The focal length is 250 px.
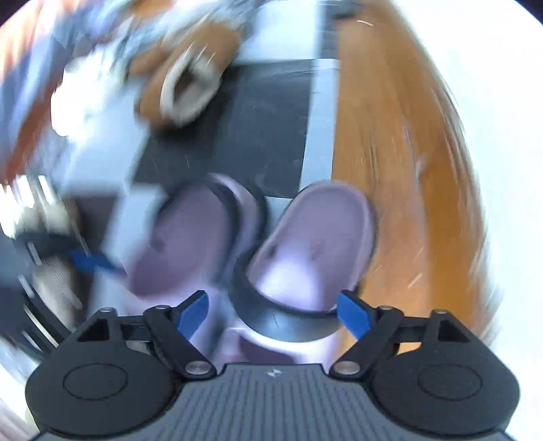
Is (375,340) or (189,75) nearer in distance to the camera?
(375,340)

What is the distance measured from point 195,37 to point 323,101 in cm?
24.7

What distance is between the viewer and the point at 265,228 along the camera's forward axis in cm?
28.0

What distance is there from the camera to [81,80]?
0.473 m

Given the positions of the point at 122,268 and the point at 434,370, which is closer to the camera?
the point at 434,370

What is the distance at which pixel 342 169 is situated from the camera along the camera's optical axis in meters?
0.288

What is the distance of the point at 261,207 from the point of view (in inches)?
11.40

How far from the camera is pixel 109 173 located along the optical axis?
0.339 metres

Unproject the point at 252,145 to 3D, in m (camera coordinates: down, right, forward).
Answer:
(-0.113, -0.025, 0.312)

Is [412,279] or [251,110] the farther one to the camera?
[251,110]

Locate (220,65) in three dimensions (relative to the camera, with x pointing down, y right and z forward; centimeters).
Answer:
(-27.7, -8.5, 34.3)

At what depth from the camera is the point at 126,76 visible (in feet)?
1.383

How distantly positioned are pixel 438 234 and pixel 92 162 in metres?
0.537

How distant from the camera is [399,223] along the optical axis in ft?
0.869

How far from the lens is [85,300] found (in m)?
0.287

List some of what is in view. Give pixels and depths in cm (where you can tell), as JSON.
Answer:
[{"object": "strap", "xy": [282, 322]}, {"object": "brown slipper", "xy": [190, 78], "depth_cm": 33.7}]

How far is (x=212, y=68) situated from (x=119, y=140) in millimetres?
198

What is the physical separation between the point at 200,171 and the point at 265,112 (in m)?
0.123
